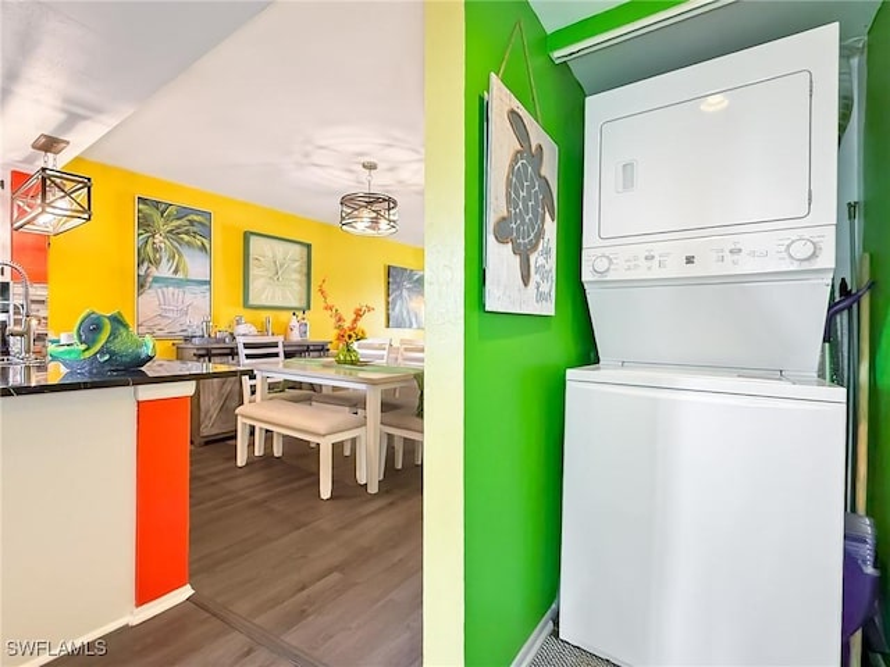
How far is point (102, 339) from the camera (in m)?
1.54
